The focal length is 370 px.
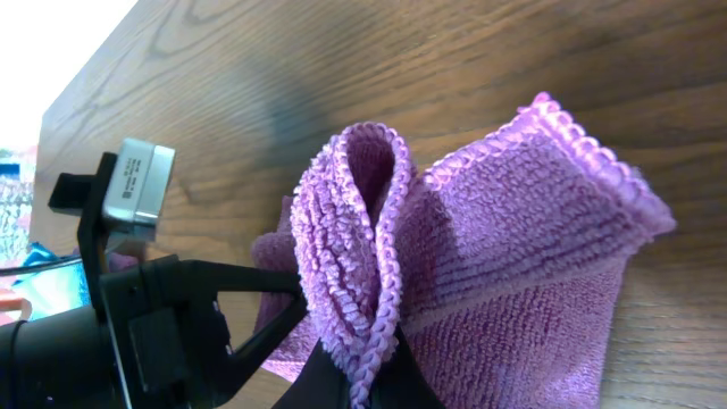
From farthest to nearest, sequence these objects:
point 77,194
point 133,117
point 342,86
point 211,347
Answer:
point 133,117, point 342,86, point 77,194, point 211,347

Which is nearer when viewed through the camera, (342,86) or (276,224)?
(342,86)

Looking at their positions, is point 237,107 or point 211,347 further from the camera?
point 237,107

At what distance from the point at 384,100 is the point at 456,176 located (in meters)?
0.10

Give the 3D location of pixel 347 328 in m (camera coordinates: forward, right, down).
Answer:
(0.078, -0.003, 0.027)

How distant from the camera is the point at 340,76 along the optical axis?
0.23m

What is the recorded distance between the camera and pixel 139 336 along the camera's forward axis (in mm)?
140

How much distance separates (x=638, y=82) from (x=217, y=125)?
0.29 meters

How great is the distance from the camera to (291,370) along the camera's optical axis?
211 mm

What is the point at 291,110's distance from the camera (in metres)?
0.26

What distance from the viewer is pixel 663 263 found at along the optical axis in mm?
127

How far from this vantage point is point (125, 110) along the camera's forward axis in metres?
0.46

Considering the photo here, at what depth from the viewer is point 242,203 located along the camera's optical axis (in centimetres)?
28.5

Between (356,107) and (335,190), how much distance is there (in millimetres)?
138

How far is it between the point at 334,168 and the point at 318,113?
15.5 cm

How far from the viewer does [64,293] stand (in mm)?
351

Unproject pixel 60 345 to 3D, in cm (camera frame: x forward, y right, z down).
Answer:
(14.4, -11.8, 5.6)

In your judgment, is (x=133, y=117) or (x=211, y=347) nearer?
(x=211, y=347)

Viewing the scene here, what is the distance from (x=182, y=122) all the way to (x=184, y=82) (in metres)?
0.04

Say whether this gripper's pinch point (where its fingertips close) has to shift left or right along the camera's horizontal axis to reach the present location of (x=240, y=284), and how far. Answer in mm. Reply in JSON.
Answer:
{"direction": "left", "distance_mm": 59}

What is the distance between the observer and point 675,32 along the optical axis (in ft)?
0.43

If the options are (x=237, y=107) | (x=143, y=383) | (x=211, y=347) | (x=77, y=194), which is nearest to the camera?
(x=143, y=383)

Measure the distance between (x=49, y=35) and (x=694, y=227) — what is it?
79.4cm

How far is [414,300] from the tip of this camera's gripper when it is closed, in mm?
39

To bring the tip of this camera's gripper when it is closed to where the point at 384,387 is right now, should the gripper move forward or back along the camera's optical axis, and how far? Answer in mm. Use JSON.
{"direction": "back", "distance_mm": 37}

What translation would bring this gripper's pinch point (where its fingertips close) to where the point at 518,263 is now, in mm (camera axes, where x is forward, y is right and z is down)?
(26, 52, -15)

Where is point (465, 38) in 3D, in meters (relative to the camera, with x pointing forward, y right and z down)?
(0.183, 0.052, -0.082)
